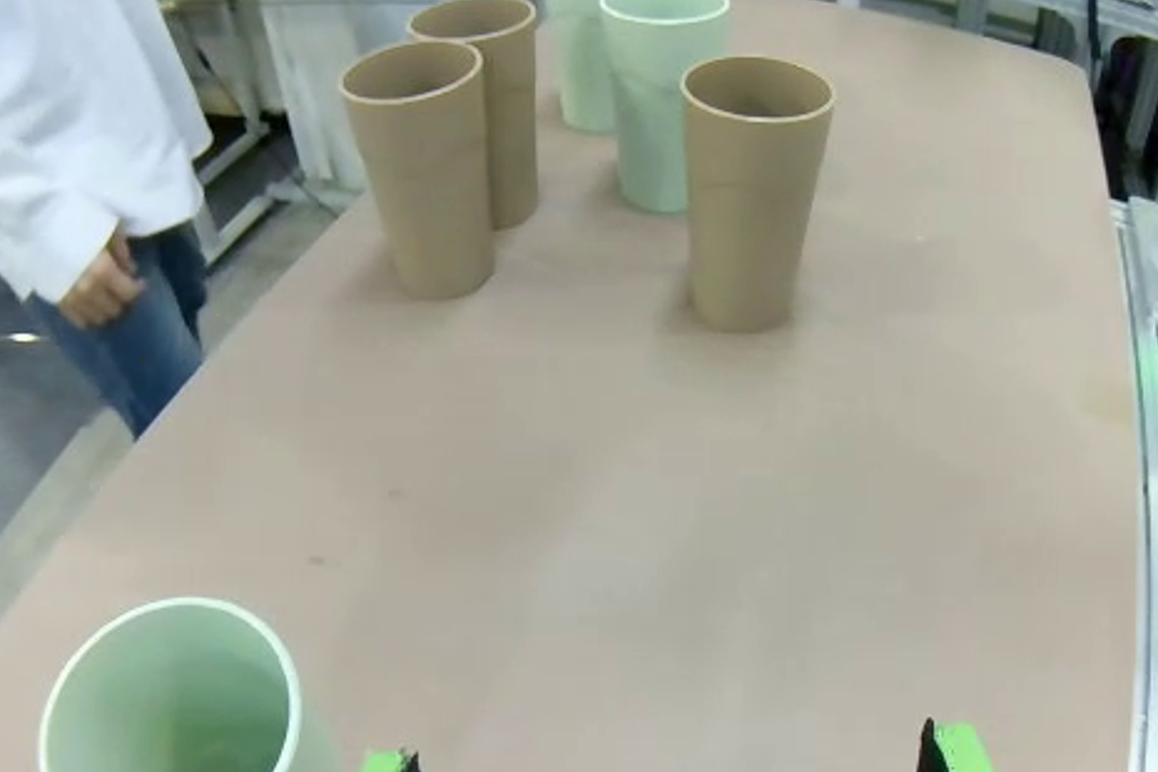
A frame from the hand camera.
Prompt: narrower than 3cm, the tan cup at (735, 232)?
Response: no

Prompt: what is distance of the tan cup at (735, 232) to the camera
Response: 50.4cm

